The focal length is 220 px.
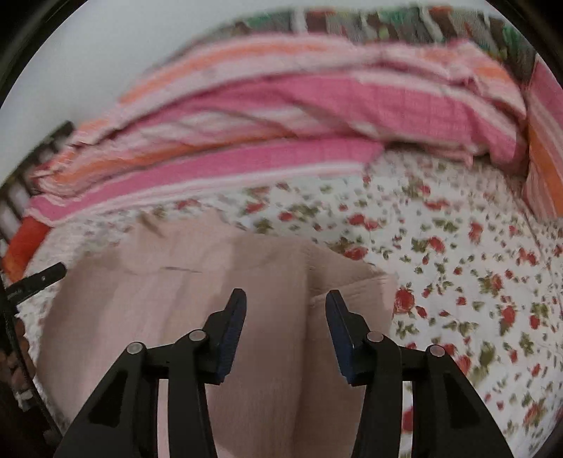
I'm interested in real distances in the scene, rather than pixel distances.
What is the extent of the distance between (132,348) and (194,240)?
0.172 m

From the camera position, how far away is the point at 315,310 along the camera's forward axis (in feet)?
0.486

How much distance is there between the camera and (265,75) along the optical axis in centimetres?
23.8

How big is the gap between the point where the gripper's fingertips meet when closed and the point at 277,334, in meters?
0.028

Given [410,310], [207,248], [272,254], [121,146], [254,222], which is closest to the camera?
[410,310]

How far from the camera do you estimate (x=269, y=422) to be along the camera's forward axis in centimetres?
9.6

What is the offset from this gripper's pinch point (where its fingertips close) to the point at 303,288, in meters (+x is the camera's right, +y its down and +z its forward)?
(0.012, -0.001, 0.029)

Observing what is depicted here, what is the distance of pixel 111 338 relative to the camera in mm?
151

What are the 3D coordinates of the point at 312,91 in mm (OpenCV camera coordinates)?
(35, -198, 237)

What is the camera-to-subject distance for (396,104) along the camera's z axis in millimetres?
222

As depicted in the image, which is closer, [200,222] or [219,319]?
[219,319]

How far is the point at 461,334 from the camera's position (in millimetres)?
110

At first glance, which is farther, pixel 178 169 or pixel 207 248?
pixel 178 169

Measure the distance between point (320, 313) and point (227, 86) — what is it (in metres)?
0.319

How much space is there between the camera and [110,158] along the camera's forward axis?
0.347 meters

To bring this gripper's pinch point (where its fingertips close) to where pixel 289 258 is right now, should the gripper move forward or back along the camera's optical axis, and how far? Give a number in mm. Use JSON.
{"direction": "forward", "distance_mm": 52}

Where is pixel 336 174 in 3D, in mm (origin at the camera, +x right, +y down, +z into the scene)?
(66, -86, 271)

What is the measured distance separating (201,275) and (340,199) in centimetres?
17.2

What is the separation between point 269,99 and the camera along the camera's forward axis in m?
0.257

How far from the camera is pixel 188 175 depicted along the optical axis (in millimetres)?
329

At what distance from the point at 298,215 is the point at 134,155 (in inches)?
14.73

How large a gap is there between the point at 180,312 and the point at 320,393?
13.0 centimetres

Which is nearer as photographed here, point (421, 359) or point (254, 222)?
point (421, 359)

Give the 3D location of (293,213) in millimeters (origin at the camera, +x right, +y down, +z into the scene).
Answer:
(8, -29, 240)

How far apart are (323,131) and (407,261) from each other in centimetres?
22.0

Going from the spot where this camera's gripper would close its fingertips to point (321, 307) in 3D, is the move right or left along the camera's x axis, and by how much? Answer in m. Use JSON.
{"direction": "right", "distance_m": 0.024}

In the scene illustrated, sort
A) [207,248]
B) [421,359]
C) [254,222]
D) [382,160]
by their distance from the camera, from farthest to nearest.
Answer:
[382,160]
[254,222]
[207,248]
[421,359]
